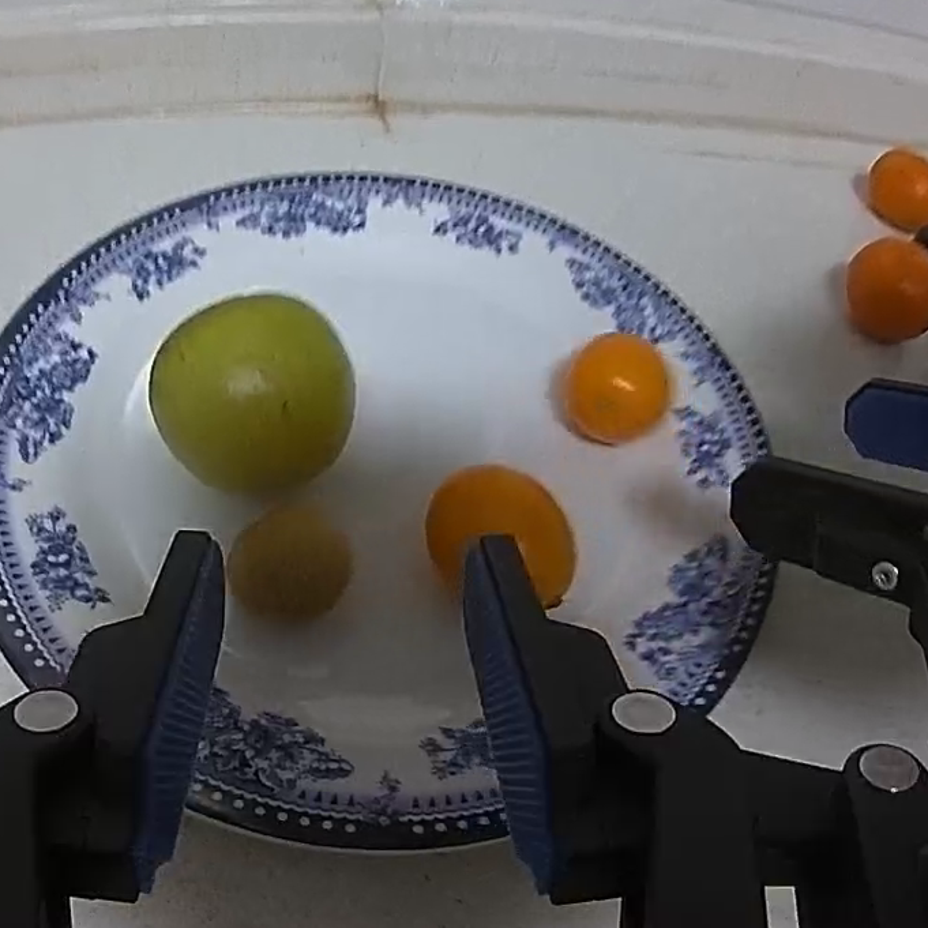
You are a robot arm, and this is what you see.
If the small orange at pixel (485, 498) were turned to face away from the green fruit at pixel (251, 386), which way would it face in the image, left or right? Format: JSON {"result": "right"}
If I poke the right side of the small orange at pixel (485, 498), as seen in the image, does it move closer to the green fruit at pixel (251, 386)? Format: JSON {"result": "yes"}
